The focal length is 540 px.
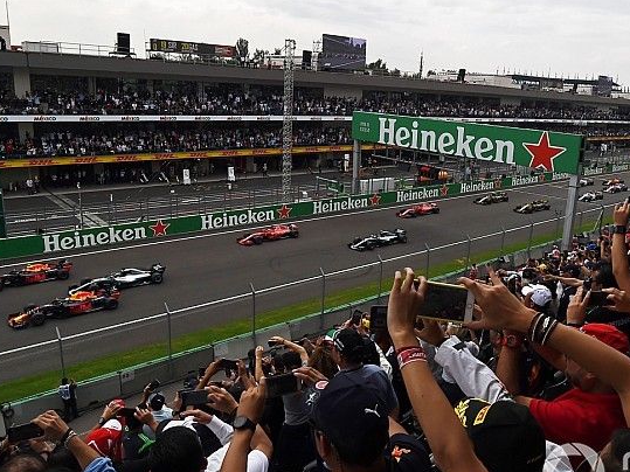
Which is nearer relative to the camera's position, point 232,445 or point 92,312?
point 232,445

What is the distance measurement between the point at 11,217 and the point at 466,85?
46713 mm

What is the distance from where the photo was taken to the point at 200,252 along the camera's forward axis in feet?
78.5

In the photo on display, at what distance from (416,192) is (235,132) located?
58.7 ft

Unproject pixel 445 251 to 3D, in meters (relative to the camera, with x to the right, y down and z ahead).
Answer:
(5.65, 0.67, 22.85)

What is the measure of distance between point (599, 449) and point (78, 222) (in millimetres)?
28763

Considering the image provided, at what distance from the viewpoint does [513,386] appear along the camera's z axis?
3234 millimetres

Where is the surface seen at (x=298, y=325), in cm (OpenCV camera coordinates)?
(-39, 224, 1377)

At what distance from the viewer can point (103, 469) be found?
3.26m

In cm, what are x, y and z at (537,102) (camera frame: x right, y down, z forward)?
(2979, -1795, 6947)

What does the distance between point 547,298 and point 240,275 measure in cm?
1681

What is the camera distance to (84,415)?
11.4 metres

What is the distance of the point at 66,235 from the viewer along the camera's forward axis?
2228 centimetres

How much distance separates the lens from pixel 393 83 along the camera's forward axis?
52.9m

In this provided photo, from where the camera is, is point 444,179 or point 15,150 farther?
point 444,179

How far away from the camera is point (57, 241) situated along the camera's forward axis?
22.1m

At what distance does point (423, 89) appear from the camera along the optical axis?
54907 millimetres

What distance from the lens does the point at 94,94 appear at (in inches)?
1582

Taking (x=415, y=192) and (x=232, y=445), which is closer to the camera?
(x=232, y=445)

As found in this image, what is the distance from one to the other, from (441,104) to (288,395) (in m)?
59.5

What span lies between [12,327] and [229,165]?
29674 millimetres

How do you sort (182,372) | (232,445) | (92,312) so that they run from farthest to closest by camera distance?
(92,312)
(182,372)
(232,445)

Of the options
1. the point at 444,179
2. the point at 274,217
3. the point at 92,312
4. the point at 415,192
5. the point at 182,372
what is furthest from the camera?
the point at 444,179
